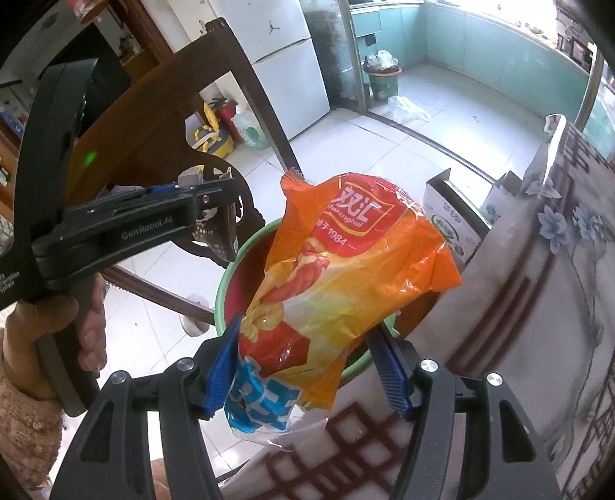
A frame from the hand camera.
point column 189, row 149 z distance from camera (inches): 12.3
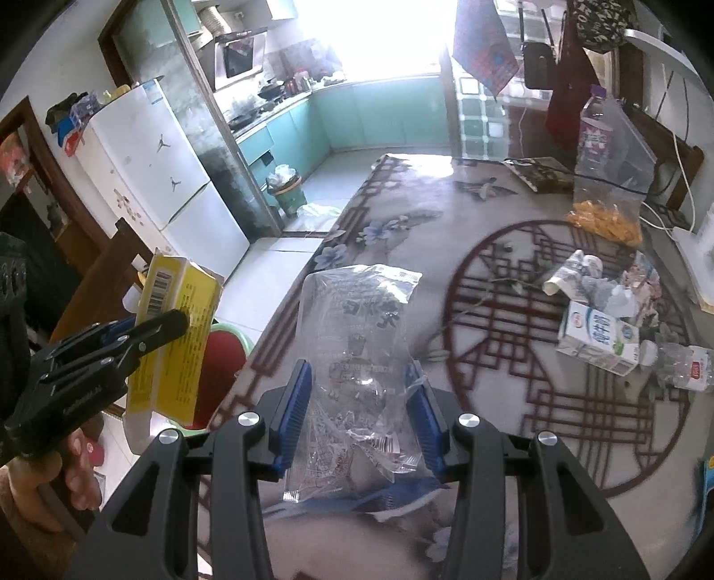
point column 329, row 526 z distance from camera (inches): 8.2
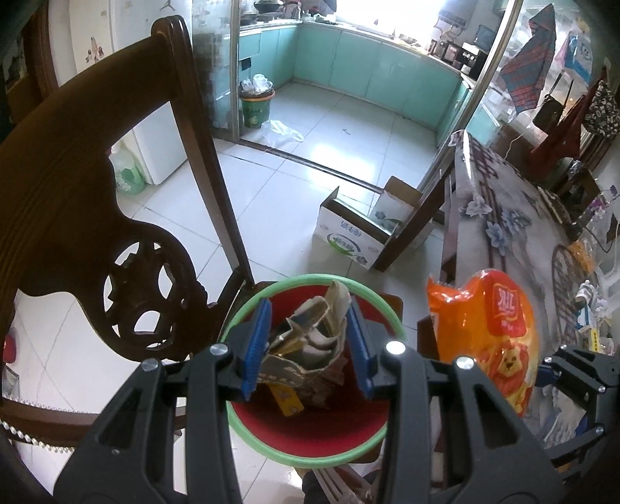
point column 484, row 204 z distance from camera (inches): 13.3
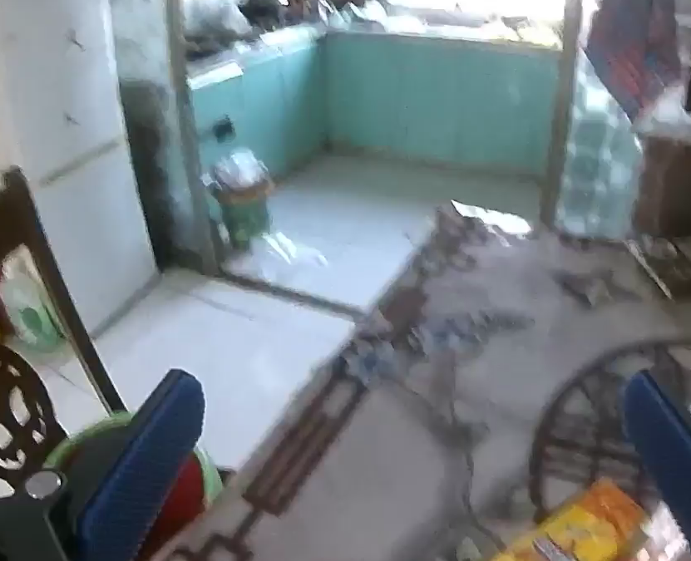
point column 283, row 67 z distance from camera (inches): 97.0
